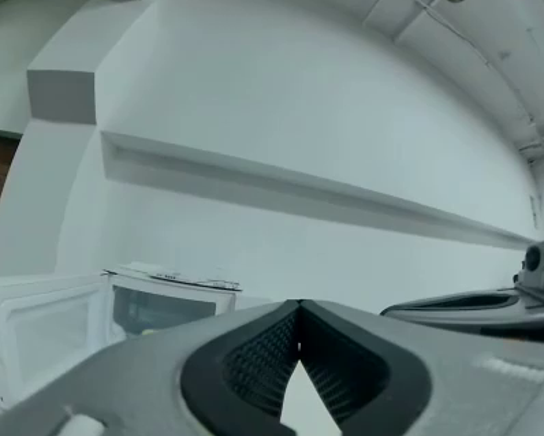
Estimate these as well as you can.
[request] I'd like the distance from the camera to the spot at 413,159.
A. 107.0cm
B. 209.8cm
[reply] A
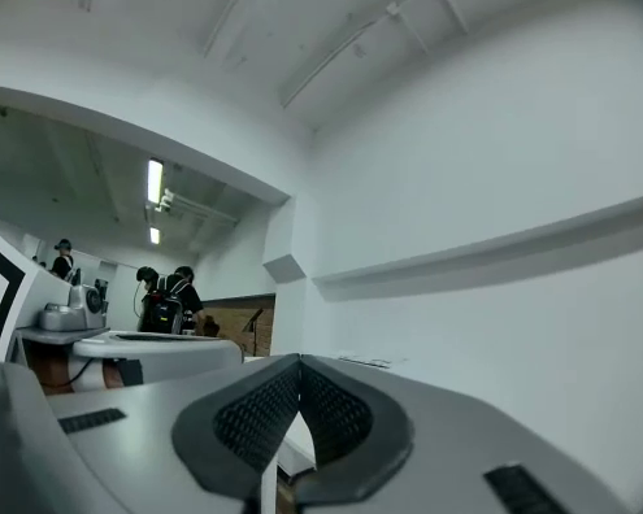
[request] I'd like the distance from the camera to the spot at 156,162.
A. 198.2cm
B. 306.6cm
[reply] A
